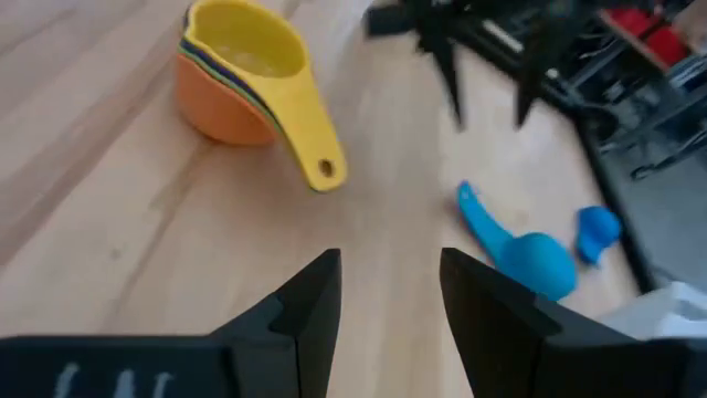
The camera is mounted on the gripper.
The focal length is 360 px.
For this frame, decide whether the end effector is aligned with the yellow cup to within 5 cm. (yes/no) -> No
